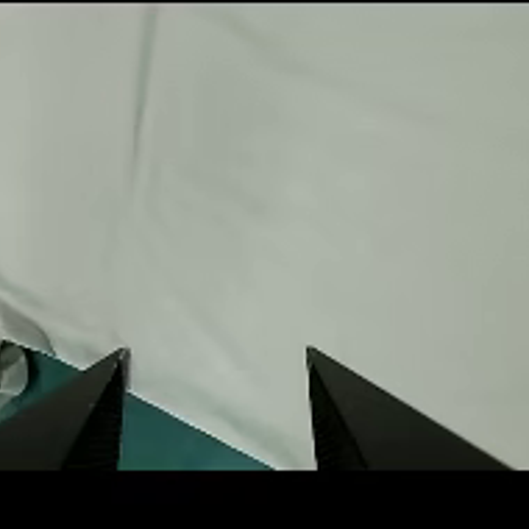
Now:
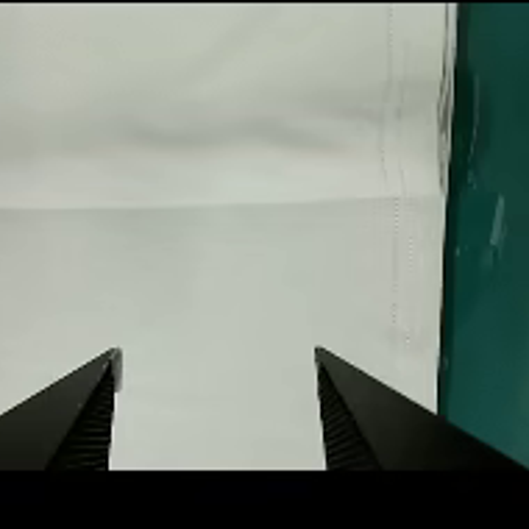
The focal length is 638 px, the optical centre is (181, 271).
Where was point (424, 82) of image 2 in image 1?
out of view
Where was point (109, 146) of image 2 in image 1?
[380, 116]
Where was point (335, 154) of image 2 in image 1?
out of view
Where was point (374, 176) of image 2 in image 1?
out of view
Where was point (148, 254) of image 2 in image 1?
[387, 235]
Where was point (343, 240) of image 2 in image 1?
out of view
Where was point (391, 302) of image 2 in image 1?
out of view
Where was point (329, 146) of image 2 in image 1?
out of view
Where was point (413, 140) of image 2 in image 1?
out of view
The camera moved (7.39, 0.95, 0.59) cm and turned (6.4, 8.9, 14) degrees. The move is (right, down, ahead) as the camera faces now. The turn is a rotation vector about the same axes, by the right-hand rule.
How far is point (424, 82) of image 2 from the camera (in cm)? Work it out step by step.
In image 1: out of view, so can't triangulate
Depth by eye: about 29.6 cm
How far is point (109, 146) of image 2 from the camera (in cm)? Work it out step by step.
In image 1: (380, 116)
Lens distortion: small
Corrected for the turn = (380, 116) rotated by (-6.4, -8.9, -14) degrees = (241, 164)
Disparity in x = 241 - 109 = 132 px
Pixels from centre = 241 - 181 = 60 px
Depth = (focal length * move right - pixels from centre * move ahead) / disparity = (638 * 7.39 - 60 * 0.59) / 132 = (4714.82 - 35.4) / 132 = 4679.42 / 132 = 35.5 cm
